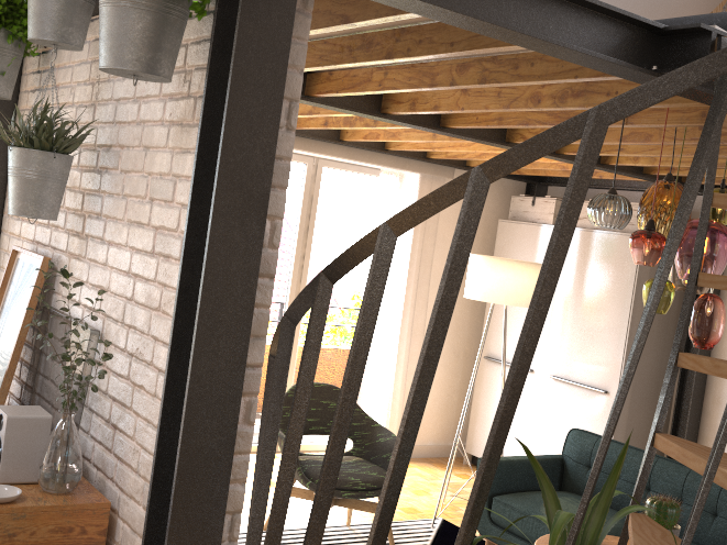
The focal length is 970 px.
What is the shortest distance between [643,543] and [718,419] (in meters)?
4.54

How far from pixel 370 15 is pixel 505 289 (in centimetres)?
330

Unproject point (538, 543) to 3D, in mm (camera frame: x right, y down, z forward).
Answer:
(715, 1108, 3962)

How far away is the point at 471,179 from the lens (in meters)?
1.89

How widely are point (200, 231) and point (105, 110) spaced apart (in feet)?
3.38

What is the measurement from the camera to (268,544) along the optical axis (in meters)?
2.37

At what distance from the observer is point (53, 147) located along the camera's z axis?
9.65ft

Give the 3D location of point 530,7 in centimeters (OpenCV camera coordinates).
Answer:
(45, -72, 262)

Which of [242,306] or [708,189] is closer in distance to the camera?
[242,306]

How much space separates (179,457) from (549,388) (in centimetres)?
530

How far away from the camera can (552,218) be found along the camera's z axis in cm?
728

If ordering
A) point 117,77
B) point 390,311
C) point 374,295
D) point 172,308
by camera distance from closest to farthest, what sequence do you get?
point 374,295 → point 172,308 → point 117,77 → point 390,311

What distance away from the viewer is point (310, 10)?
7.61ft

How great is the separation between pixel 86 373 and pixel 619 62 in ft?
5.86

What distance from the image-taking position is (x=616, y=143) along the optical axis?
189 inches

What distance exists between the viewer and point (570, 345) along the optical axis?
22.9 feet

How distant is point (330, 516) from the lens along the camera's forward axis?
5993 millimetres

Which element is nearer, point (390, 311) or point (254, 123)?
point (254, 123)

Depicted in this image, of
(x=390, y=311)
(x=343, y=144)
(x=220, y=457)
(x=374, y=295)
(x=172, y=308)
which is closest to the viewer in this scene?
(x=374, y=295)

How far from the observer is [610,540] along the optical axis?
4141mm

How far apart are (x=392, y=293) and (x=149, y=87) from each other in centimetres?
480

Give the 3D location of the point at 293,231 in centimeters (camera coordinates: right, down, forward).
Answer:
(-52, -31, 729)

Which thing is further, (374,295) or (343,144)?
(343,144)
